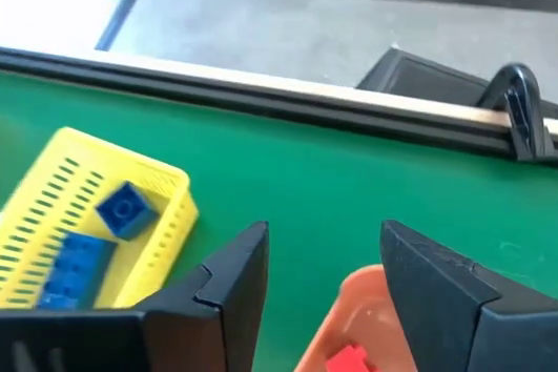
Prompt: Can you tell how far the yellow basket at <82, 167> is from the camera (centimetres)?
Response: 27.0

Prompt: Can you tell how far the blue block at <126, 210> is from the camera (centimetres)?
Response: 26.3

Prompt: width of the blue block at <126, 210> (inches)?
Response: 1.4

